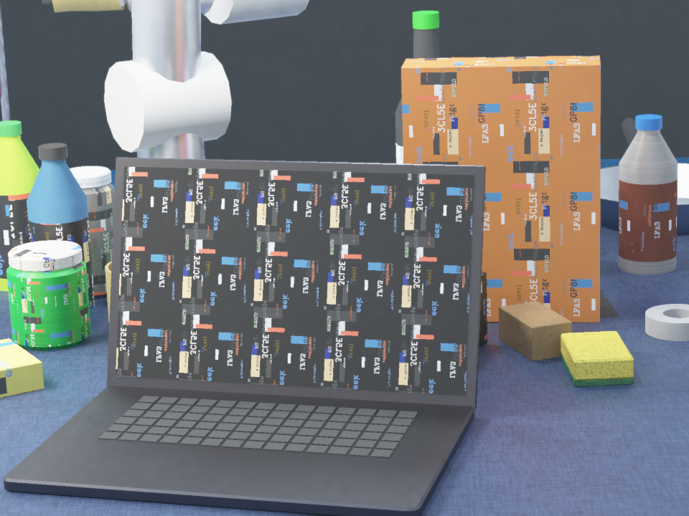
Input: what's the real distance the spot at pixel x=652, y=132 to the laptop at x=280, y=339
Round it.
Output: 0.6 m.
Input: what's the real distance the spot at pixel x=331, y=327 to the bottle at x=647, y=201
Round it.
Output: 0.5 m.
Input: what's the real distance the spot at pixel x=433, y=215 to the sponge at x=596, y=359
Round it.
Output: 0.2 m.
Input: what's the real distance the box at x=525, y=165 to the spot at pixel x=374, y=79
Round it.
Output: 3.6 m.
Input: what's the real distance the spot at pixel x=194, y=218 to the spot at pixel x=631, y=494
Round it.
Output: 0.5 m.
